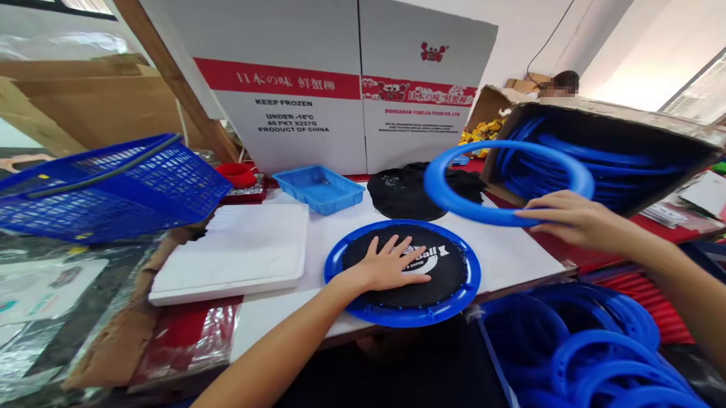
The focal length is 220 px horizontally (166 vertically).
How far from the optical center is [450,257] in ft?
1.353

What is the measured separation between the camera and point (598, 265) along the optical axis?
38.9cm

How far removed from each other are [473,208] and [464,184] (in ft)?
1.043

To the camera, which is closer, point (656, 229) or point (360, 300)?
point (360, 300)

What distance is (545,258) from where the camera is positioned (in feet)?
1.330

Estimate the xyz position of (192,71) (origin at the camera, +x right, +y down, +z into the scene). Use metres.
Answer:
(-0.286, -0.309, 0.521)

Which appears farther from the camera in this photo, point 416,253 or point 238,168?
point 238,168

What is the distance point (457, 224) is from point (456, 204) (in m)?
0.205

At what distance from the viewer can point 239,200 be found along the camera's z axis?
3.623 feet

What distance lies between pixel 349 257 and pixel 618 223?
0.416m

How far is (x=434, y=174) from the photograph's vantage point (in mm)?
407

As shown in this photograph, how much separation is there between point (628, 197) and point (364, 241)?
2.174 ft

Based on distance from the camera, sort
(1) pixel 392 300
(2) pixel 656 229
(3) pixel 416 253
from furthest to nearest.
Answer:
(2) pixel 656 229 > (3) pixel 416 253 > (1) pixel 392 300

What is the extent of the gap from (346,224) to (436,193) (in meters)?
0.259

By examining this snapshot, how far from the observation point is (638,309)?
1.402 feet

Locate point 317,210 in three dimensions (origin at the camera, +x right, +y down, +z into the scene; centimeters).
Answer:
(-10.0, 2.3, 57.6)

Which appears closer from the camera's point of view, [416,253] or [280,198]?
[416,253]

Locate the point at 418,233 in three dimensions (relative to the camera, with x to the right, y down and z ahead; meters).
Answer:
(0.124, 0.088, 0.482)

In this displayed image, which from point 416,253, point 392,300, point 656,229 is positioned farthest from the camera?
point 656,229

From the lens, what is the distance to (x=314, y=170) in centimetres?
69.6

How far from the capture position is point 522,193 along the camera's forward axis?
0.589 metres

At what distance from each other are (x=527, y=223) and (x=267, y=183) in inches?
26.39

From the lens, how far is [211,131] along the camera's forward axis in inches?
25.01
